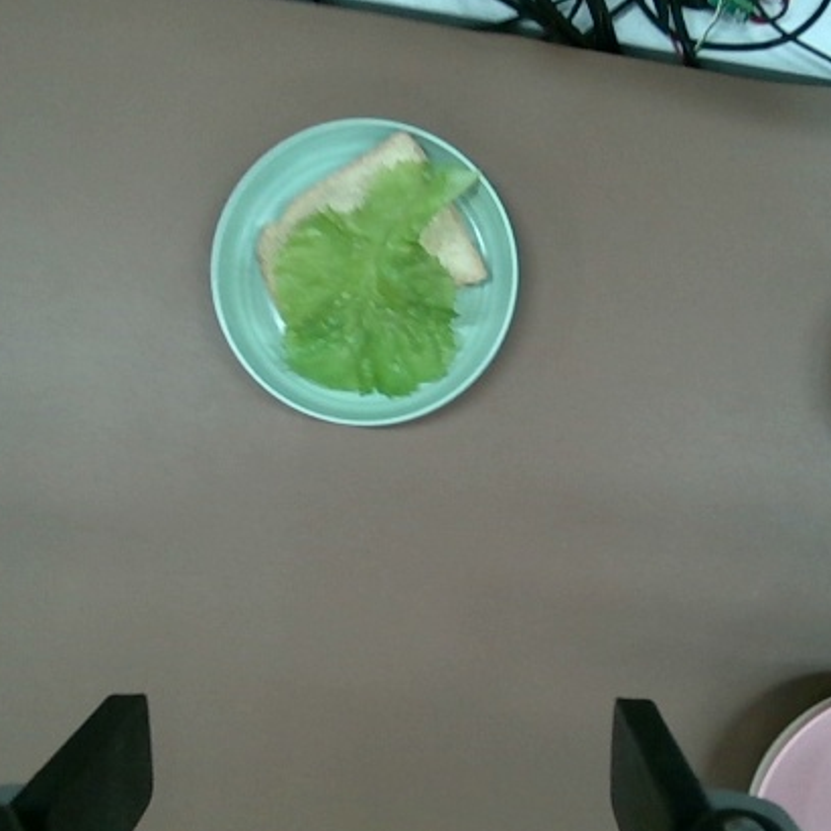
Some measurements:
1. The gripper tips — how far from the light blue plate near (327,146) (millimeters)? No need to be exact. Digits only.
440
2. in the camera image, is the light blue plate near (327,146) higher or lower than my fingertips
higher
